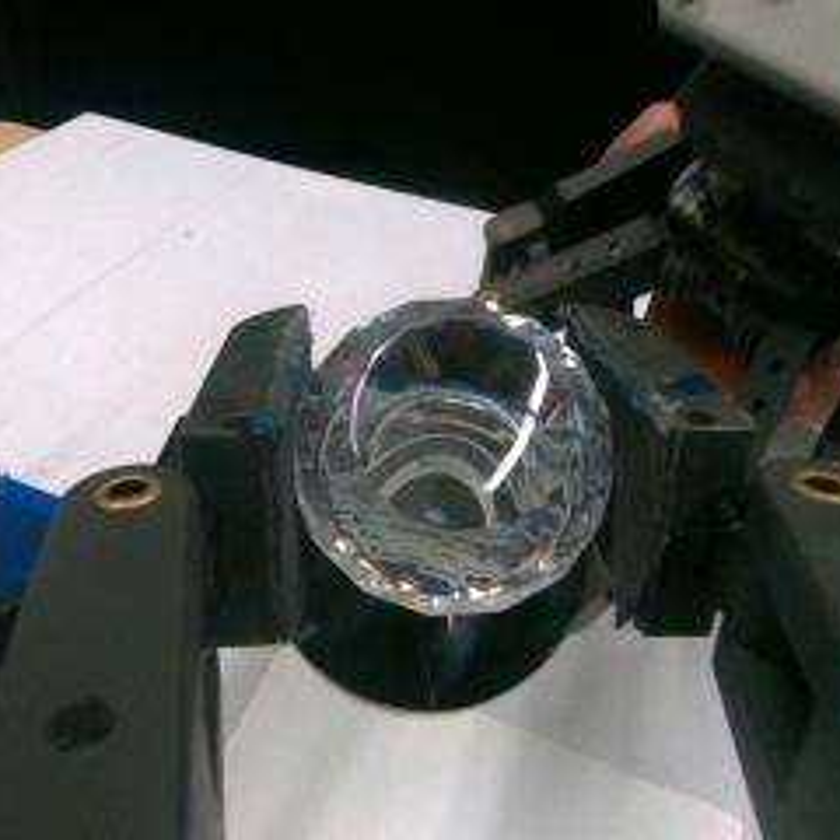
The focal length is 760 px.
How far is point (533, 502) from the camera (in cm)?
9.2
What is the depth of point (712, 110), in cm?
16.0
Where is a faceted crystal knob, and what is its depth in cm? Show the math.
Location: (453, 421)
Endpoints: (455, 302), (455, 614)
Span in the image = 614 - 302 = 312 px
Actual span ≈ 3.8 cm
Distance = focal length * actual span / span in the image = 760 * 3.8 / 312 = 9.3 cm
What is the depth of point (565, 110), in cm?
69.6
